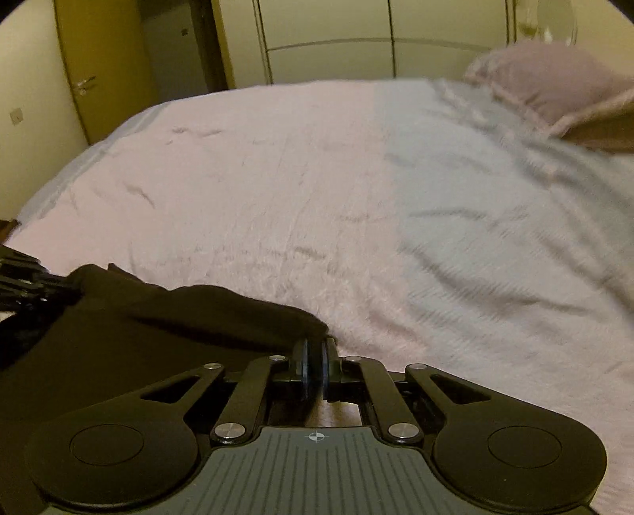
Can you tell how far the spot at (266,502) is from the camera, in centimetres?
4 cm
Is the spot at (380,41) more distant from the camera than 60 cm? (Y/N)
Y
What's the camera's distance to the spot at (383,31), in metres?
1.41 m
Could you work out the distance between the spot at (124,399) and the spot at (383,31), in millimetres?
2174 mm
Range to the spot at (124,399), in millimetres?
61 mm
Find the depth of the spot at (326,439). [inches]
2 in
